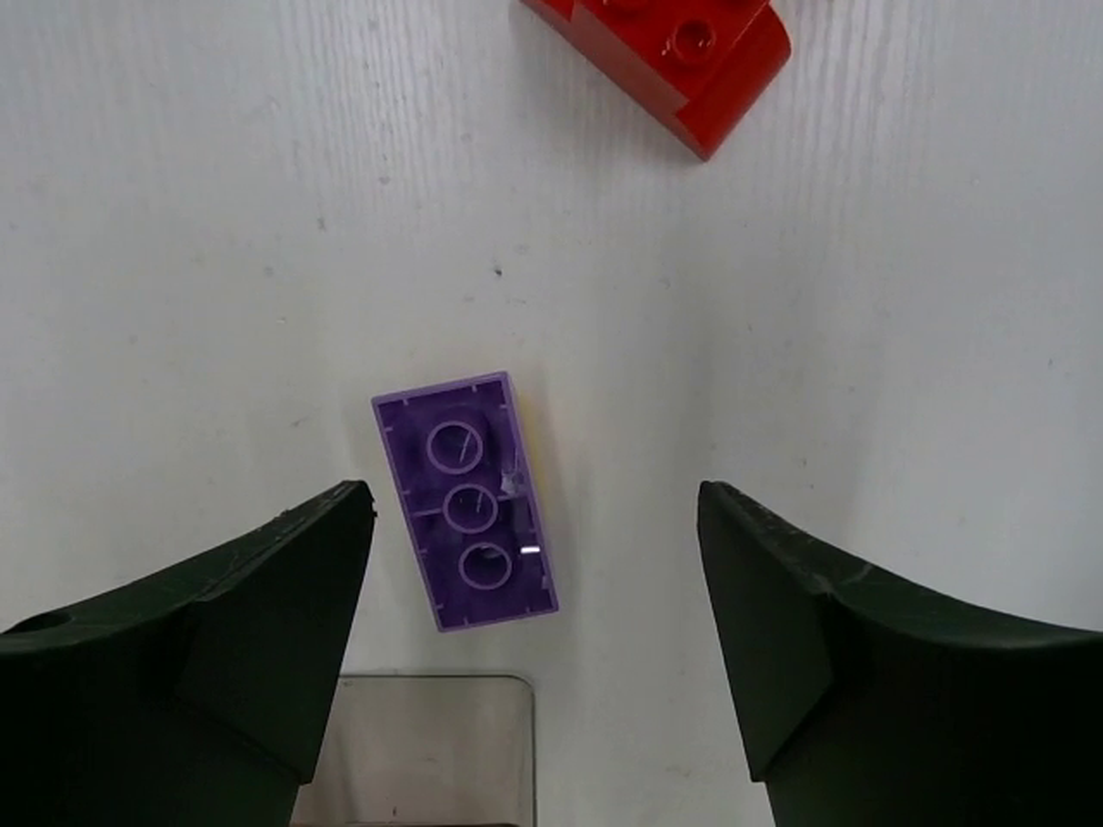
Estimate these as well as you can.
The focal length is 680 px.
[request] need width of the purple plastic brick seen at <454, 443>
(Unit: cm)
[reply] 3.1 cm
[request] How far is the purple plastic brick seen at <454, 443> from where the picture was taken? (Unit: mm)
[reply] 158 mm
